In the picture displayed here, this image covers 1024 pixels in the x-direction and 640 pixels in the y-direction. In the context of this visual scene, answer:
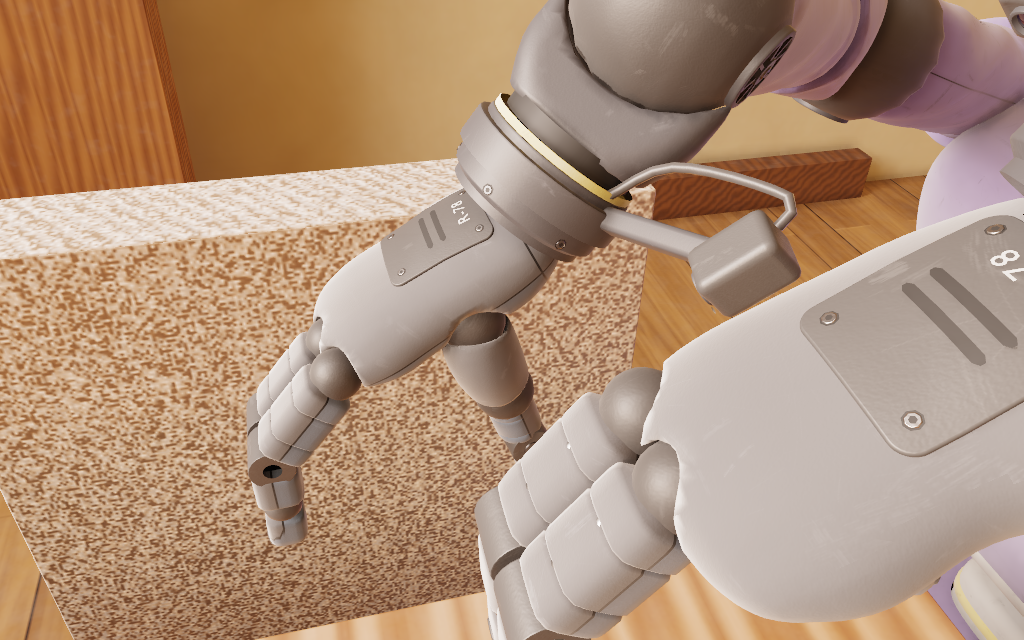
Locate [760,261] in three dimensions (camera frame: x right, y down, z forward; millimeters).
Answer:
(67, -16, 224)

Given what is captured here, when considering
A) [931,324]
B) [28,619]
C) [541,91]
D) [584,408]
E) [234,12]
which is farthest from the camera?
[234,12]

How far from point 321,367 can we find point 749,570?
180 millimetres

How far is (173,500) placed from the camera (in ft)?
2.307

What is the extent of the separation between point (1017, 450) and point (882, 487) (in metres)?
0.019

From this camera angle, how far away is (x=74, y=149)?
1.684 meters

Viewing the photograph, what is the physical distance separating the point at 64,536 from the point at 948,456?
2.428 feet

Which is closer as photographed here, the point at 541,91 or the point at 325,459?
the point at 541,91

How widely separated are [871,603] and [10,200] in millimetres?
656

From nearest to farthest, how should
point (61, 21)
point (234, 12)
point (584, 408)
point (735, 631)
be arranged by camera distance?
point (584, 408) → point (735, 631) → point (61, 21) → point (234, 12)

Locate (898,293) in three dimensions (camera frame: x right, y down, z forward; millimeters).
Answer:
(65, -4, 139)

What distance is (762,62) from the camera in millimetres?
249

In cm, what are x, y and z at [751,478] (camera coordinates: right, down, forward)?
(3.9, 2.6, 13.5)

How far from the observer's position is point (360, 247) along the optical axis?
2.000 feet

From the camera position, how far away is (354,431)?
2.333 ft

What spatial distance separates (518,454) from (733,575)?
0.202m

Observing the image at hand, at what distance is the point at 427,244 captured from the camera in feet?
0.936

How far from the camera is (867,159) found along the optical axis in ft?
8.606

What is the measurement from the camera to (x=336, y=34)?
82.07 inches

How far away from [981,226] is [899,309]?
2.2cm

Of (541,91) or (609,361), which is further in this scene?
(609,361)

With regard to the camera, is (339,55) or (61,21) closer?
(61,21)

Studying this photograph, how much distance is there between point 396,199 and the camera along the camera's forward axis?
625 mm
